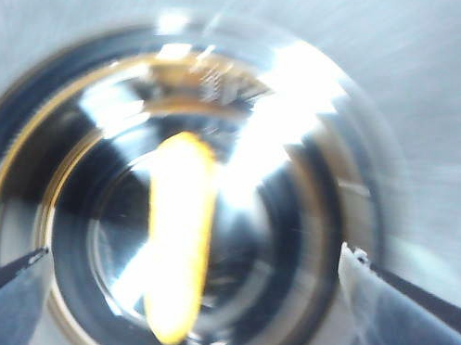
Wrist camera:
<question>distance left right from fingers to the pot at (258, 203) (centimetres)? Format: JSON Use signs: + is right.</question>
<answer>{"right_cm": 4.1}</answer>
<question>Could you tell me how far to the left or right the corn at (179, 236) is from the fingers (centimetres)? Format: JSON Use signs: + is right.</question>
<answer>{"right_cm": -1.5}</answer>
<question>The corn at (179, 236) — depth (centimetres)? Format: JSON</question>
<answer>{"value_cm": 25.8}</answer>
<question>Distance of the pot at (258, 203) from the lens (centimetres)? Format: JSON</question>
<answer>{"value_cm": 31.3}</answer>
